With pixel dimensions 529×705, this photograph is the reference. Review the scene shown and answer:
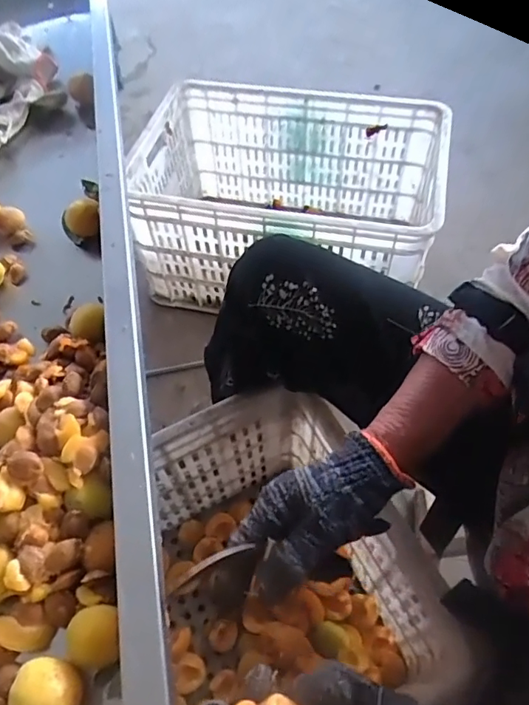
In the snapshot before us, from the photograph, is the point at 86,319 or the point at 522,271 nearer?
the point at 522,271

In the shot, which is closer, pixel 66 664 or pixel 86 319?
pixel 66 664

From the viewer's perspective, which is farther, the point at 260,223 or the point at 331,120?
the point at 331,120

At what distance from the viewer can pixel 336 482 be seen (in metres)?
0.352

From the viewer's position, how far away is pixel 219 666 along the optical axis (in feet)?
2.159

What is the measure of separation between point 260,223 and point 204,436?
349 millimetres

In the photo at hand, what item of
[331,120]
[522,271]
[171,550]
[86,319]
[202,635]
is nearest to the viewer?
[522,271]

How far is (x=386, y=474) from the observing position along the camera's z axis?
35.3 cm

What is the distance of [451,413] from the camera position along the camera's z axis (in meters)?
0.376

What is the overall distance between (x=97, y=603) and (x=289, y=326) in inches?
10.31

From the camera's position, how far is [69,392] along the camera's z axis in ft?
1.385

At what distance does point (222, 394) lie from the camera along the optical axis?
23.93 inches

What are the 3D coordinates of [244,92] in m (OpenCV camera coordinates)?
(-0.035, -0.460, 0.904)

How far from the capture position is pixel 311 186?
1.069m

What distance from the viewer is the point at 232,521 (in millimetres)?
768

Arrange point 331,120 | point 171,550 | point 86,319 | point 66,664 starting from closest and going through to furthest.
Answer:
point 66,664
point 86,319
point 171,550
point 331,120

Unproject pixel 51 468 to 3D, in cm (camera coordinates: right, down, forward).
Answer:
(-15.9, 8.7, 38.3)

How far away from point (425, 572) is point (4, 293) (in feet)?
1.726

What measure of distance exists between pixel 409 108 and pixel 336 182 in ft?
0.677

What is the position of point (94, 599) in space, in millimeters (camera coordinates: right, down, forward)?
(-115, 167, 345)

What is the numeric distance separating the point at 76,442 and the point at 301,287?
221 millimetres

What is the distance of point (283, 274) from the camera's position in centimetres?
44.1

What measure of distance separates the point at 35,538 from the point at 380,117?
859 mm
